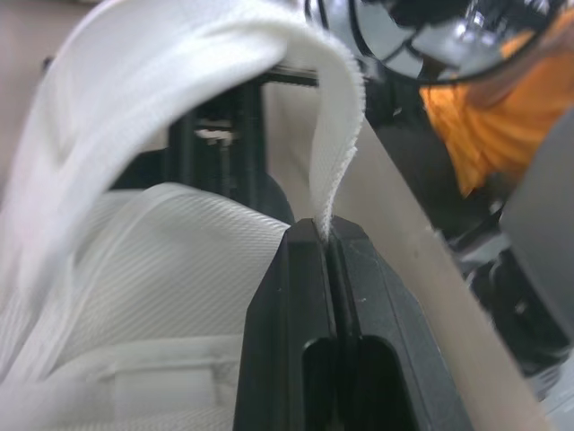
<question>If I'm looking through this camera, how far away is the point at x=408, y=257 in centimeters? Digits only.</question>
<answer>21.4</answer>
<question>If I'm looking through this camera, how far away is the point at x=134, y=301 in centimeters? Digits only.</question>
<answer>8.6</answer>
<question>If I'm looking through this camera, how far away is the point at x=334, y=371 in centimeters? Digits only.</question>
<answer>6.1</answer>
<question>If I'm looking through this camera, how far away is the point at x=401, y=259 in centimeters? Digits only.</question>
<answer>20.9</answer>
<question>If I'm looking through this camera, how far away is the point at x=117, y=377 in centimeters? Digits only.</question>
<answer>8.0</answer>
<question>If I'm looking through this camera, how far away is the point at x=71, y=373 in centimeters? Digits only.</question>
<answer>7.8</answer>
